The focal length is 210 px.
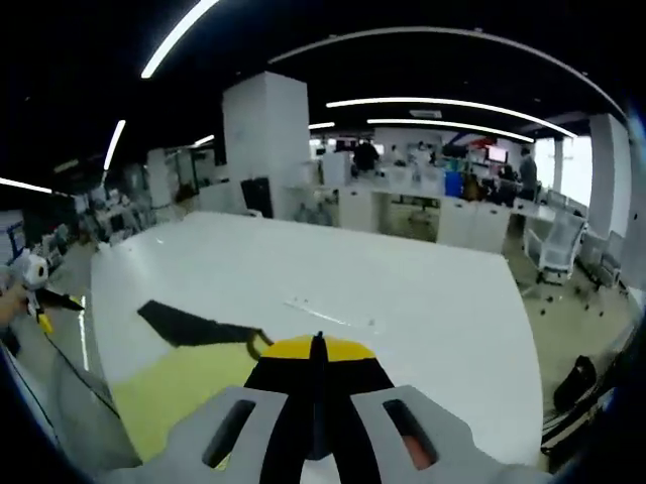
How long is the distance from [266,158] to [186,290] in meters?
2.568

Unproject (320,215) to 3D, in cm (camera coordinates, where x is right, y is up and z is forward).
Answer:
(1.9, 37.0, 288.1)

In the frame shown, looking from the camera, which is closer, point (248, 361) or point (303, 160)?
point (248, 361)

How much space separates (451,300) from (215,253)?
0.975 metres

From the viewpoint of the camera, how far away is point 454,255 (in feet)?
2.545

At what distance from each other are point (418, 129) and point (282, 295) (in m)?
8.216

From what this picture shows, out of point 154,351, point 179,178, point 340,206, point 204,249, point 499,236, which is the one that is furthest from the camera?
point 179,178

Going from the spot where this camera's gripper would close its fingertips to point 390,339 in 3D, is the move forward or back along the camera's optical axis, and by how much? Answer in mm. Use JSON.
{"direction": "forward", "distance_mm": 314}

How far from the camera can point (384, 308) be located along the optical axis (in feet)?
1.797

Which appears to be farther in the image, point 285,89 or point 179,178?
point 179,178

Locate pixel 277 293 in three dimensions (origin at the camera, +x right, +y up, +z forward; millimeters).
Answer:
(-129, -157, 637)

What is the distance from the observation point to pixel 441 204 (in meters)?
1.903

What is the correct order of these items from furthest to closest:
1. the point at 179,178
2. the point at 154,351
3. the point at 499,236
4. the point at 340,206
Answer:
the point at 179,178
the point at 340,206
the point at 499,236
the point at 154,351

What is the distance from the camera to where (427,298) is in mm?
558

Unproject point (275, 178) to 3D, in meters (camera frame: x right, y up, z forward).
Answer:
(-0.629, 0.912, 2.932)

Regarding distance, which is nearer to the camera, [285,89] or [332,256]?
[332,256]

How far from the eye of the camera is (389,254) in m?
0.835

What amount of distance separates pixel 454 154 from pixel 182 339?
6.702 m

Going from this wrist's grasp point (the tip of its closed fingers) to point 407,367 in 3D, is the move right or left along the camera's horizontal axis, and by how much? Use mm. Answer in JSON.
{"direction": "right", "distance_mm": 171}

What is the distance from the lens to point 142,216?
456.3 cm

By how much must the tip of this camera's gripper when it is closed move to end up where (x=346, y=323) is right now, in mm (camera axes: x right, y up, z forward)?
(58, -147, 380)

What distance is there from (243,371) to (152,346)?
293mm

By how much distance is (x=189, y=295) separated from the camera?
0.625 m

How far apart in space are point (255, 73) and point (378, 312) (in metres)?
3.466

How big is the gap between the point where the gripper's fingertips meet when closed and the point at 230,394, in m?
0.087

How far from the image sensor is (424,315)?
1.640 ft

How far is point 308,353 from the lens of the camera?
83 millimetres
